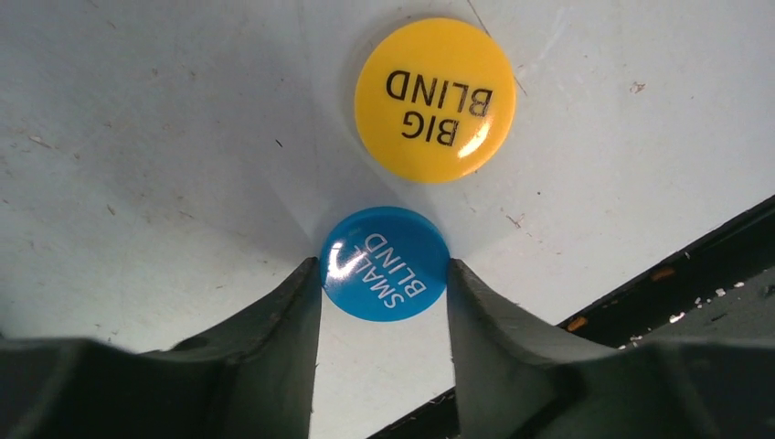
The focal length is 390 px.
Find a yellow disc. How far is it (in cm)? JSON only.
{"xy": [434, 91], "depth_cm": 11.8}
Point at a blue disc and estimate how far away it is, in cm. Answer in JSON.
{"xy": [386, 253], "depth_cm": 14.4}
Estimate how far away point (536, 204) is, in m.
0.144
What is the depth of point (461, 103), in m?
0.120
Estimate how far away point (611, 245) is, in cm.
15.4
